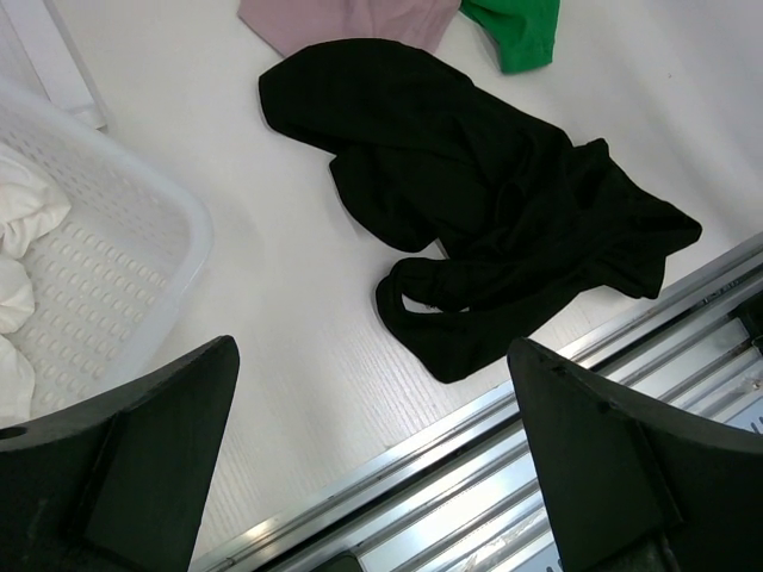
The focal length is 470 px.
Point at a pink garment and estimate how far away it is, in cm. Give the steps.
Position in the image: (292, 24)
Opposite edges: (253, 28), (445, 28)
Apparent size = 445 - 253 = 192 px
Actual size ≈ 18.2 cm
Distance from the camera = focal length × actual size / apparent size = 470 × 18.2 / 192 = 44.6 cm
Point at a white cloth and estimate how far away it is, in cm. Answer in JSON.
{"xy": [32, 203], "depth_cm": 33.2}
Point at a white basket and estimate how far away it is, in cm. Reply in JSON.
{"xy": [112, 273], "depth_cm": 36.0}
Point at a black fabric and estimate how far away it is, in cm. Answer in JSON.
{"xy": [539, 221], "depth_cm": 37.0}
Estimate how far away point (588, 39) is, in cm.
47.9
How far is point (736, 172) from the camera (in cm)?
47.4
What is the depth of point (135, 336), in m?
0.258
